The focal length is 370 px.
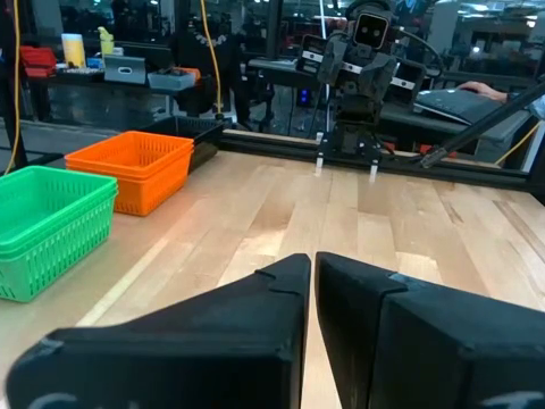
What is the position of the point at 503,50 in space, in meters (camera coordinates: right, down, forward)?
(1.815, -1.210, 2.840)

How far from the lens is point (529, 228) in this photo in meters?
0.571

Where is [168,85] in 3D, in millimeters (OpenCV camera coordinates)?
(-518, -591, 1837)

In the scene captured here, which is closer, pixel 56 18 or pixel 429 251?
pixel 429 251

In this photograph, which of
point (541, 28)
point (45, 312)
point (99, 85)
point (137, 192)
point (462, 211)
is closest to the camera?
point (45, 312)

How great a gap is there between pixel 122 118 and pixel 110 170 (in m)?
3.168

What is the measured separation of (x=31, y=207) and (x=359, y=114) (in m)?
0.548

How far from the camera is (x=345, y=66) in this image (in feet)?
1.767

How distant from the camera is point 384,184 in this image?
705mm

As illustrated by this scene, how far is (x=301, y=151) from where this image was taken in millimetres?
781

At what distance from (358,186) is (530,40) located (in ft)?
10.009

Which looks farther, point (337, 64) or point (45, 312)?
point (337, 64)

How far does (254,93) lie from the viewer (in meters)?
3.041

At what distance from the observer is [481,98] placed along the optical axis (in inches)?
42.27

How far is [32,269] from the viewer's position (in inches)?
12.84

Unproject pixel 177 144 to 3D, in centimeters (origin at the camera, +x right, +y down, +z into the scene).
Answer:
(-15.0, -9.4, 58.5)

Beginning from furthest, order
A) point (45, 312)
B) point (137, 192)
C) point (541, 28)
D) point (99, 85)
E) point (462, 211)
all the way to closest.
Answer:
point (541, 28) > point (99, 85) > point (462, 211) > point (137, 192) > point (45, 312)

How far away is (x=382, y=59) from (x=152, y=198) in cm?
38.0

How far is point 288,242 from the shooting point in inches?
18.70

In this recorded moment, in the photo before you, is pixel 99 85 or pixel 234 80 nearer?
pixel 99 85

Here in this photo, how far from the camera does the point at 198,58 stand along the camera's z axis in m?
2.386

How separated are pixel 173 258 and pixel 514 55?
11.092 ft

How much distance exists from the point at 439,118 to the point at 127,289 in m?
0.857
